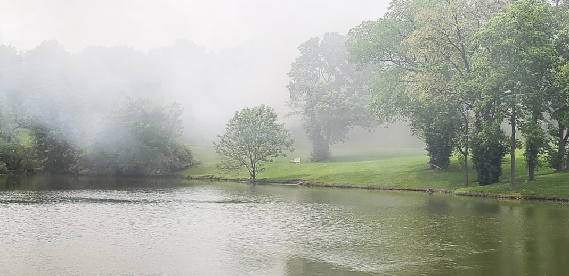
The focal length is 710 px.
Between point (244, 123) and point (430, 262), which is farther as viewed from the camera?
point (244, 123)

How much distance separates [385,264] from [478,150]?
90.9 ft

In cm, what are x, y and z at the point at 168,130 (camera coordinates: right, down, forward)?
(-1117, -72, 6891)

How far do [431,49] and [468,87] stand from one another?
14.1ft

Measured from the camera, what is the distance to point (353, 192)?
4576 cm

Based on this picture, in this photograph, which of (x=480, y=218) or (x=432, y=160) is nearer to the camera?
(x=480, y=218)

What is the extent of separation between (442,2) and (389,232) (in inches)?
1107

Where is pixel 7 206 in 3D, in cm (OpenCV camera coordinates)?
(-1168, 291, 3029)

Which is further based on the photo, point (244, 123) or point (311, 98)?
point (311, 98)

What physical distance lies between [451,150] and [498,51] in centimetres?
1193

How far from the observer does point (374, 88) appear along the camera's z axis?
173 feet

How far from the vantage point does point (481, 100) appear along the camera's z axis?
41.1 meters

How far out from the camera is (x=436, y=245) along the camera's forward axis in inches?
771

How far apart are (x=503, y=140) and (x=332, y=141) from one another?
120 feet

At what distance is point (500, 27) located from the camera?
38.5 meters

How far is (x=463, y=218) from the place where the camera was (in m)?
27.4

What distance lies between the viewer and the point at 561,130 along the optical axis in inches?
1670

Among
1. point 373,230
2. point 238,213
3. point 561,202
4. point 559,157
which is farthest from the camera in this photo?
point 559,157

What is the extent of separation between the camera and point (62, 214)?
27.5 metres

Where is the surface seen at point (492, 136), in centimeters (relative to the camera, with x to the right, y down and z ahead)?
(1221, -9, 4121)

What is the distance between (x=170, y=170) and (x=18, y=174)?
13.8 metres

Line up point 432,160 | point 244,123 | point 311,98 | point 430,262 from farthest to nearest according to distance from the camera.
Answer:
point 311,98 → point 244,123 → point 432,160 → point 430,262

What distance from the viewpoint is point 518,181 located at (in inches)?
1679
